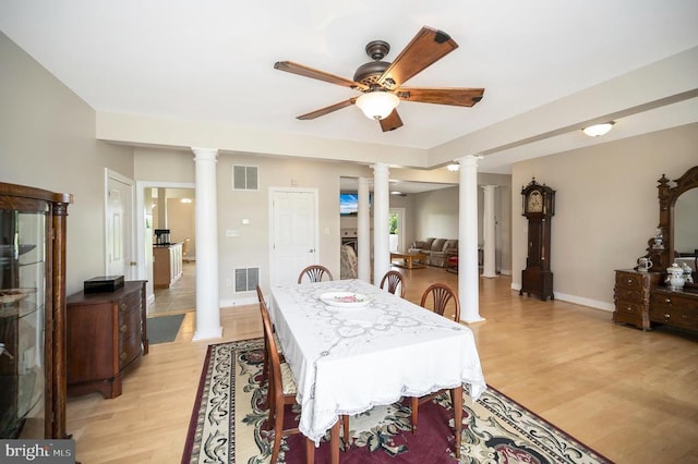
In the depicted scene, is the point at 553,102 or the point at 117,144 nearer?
the point at 553,102

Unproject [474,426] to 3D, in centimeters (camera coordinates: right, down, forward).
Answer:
(83, 128, 198)

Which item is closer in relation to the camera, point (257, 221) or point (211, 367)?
point (211, 367)

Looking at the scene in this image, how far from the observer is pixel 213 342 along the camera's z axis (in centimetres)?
345

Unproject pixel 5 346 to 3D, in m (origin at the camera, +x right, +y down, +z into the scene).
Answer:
(-1.68, 0.56, 1.47)

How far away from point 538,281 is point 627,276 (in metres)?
1.45

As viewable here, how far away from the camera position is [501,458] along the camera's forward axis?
1705mm

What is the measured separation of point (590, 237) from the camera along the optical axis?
4.84 meters

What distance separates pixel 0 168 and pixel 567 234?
22.3 feet

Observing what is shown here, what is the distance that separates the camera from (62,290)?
1674 millimetres

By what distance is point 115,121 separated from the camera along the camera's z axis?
3139mm

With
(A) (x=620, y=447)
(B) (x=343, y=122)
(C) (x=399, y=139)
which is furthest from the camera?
(C) (x=399, y=139)

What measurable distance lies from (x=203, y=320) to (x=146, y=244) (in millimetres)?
2098

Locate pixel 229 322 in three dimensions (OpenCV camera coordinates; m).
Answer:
(-1.63, 1.24, 4.10)

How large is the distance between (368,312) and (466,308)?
2.58 m

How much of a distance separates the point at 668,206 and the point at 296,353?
16.4 ft

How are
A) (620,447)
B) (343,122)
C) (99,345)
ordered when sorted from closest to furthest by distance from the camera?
1. (620,447)
2. (99,345)
3. (343,122)

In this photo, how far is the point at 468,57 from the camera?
82.8 inches

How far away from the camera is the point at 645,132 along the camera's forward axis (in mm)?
4109

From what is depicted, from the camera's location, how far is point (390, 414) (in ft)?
6.84

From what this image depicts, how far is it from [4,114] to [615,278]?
21.1 ft

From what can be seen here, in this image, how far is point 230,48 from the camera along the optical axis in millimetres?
1991

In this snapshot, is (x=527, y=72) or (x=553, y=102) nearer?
(x=527, y=72)
